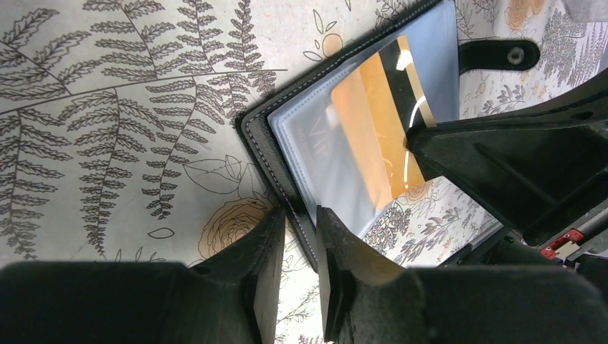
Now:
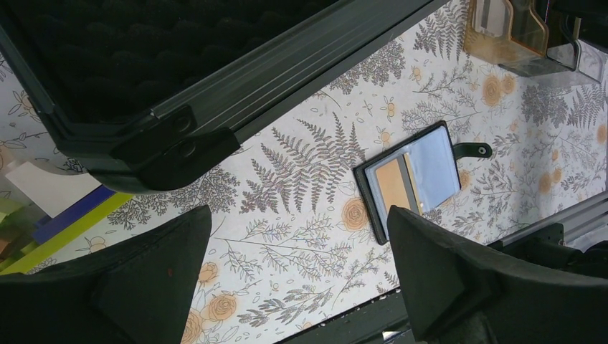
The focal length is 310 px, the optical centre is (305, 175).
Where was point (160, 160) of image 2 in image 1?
moved
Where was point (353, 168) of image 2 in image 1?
[237, 119]
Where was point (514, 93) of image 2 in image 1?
[540, 17]
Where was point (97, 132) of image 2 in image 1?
moved
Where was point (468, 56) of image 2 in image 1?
out of view
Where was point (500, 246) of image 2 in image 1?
[468, 250]
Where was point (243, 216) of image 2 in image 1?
out of view
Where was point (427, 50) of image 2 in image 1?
out of view
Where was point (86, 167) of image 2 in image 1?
moved
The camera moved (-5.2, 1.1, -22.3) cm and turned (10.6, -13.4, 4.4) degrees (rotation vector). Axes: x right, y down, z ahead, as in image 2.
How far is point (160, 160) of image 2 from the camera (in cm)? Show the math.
Same point in image 1: it moved, so can't triangulate
Depth: about 10.1 cm
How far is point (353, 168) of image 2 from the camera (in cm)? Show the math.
Same point in image 1: (237, 119)
Lens distortion: small
With the camera's turn undone = (237, 119) rotated by (-10.6, 13.4, -4.4) degrees = (309, 180)
Parallax in x = 309 - 353 = -44 px
Pixels from centre = 309 - 305 = 4 px
Depth = (focal length * move right - pixels from centre * move ahead) / parallax = (310 * (-5.2) - 4 * (-22.3)) / (-44) = (-1612 - (-89.2)) / (-44) = -1522.8 / (-44) = 34.6 cm
